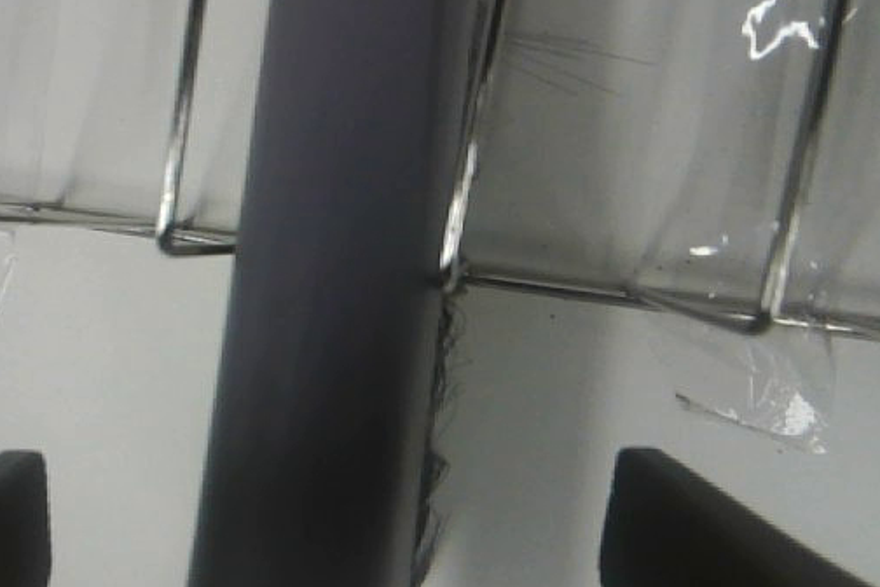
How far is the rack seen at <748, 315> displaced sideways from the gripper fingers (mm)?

Right by 94 millimetres.

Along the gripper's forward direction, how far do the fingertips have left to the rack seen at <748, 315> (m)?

Approximately 0.075 metres.

